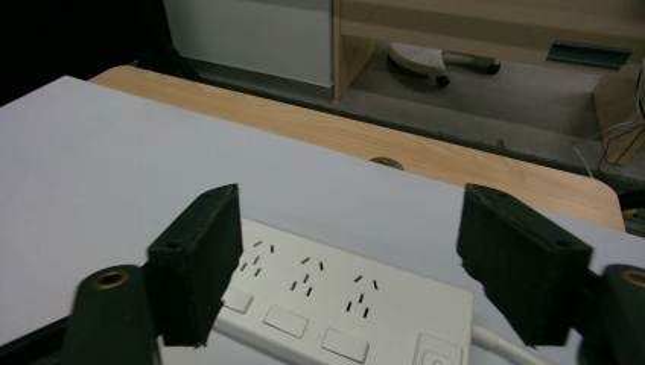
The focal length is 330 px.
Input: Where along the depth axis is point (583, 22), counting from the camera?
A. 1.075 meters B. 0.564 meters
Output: A.
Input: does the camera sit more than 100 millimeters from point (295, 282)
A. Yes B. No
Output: A.
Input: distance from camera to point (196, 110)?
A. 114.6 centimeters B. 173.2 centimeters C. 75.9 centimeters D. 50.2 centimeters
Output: D.
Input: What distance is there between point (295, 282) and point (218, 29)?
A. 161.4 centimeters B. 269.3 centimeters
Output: A.
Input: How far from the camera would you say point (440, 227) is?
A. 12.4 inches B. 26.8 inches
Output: A.
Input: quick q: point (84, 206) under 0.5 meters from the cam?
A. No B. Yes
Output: B.
